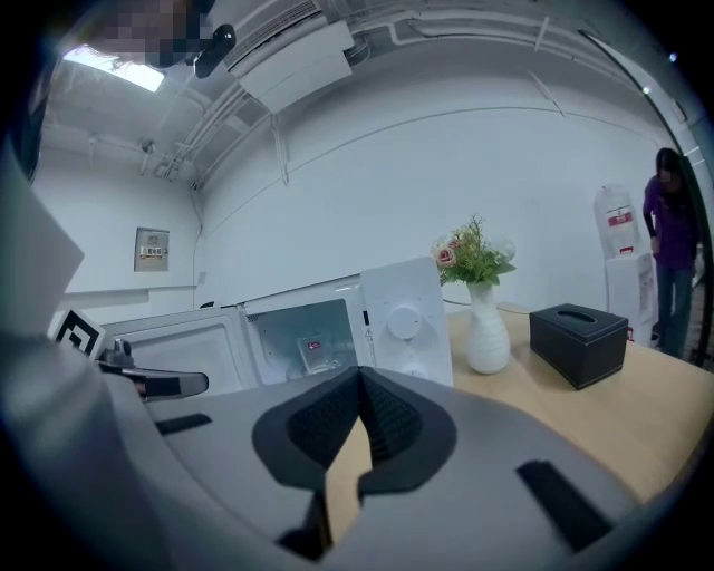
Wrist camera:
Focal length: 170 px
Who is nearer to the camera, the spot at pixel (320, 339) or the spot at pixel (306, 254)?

the spot at pixel (320, 339)

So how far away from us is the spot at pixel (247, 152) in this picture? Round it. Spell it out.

one hundred fifty-two centimetres

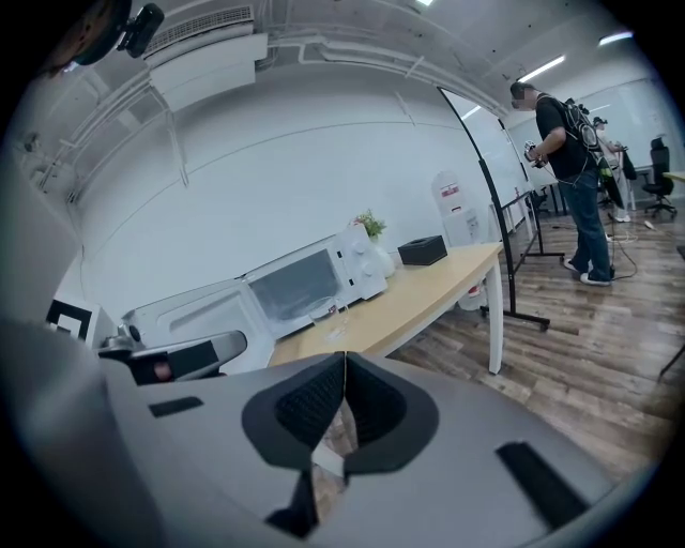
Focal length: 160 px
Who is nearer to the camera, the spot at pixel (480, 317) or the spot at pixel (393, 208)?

the spot at pixel (480, 317)

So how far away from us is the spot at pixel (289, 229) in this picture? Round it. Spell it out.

one hundred twenty-five centimetres

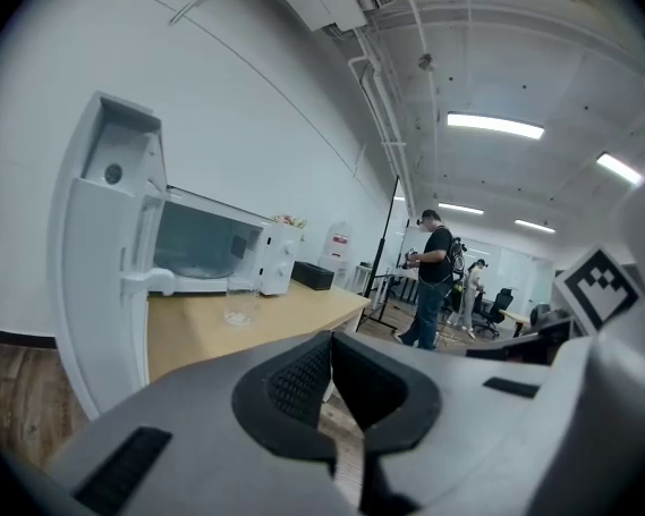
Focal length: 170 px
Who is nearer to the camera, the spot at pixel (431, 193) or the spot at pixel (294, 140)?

the spot at pixel (294, 140)

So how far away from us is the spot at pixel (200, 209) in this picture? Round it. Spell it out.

thirty-five centimetres

